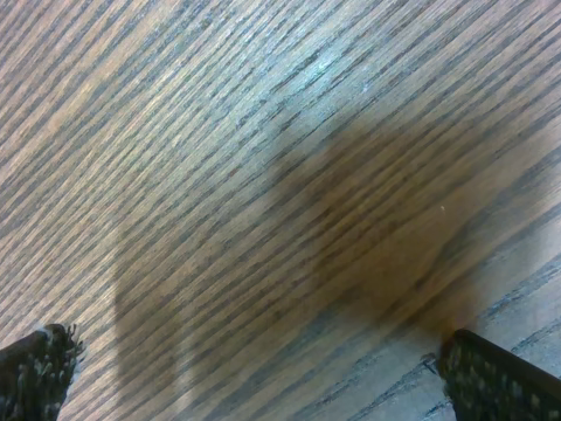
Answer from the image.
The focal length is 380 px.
- Guess how far the point at 241,49 is from the lens. In meters, please. Use a full sentence.
- Looking through the camera, the point at 241,49 is about 0.100 meters away.
- Assess if the point at 337,47 is at a larger distance from the camera than the point at 73,294.
- no
- Quick one: depth of the point at 413,292 in meters? Use a full sentence.
- The estimated depth of the point at 413,292 from the camera is 0.100 meters.
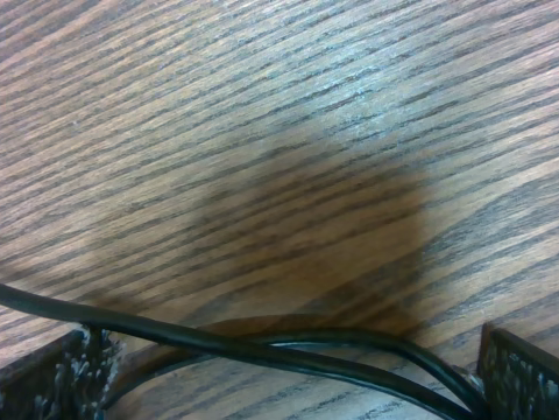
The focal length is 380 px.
- Guess how far the point at 415,107 is from the lens. In meters, please. Use a full sentence.
- Looking through the camera, the point at 415,107 is about 0.094 meters away.
- Assess if the point at 257,403 is at a larger distance from the camera than the point at 502,401.
- yes
- Quick one: depth of the point at 473,172 in meters? Use a full sentence.
- The estimated depth of the point at 473,172 from the camera is 0.093 meters.
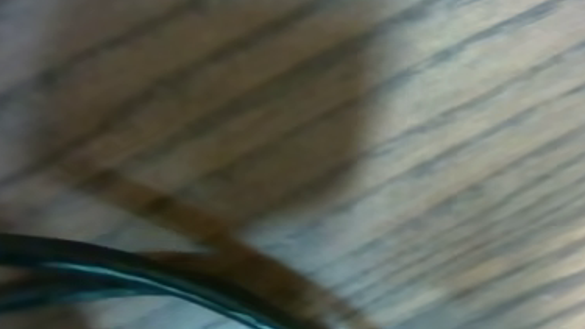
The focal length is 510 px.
- Guess how far the point at 538,239 is from the lens. In meters, please. Use a full sentence.
- Looking through the camera, the point at 538,239 is about 0.104 meters away.
- Quick one: depth of the point at 17,56 in meters? Use a full sentence.
- The estimated depth of the point at 17,56 from the camera is 0.080 meters.
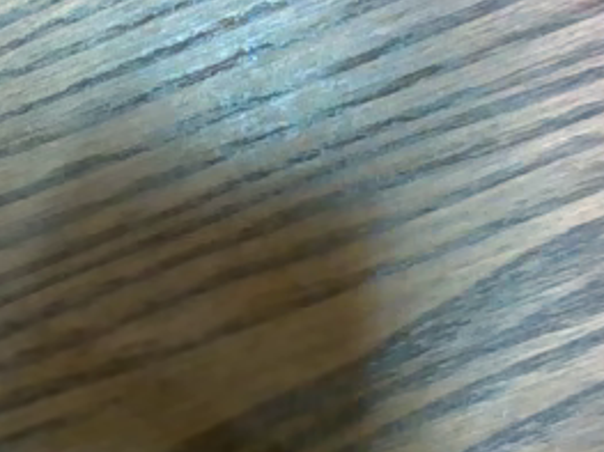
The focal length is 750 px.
- Guess how far the point at 196,49 is from the lens. In meters, please. Use a full sentence.
- Looking through the camera, the point at 196,49 is about 0.099 meters away.
- Quick one: depth of the point at 37,448 in meters? Use a full sentence.
- The estimated depth of the point at 37,448 from the camera is 0.096 meters.
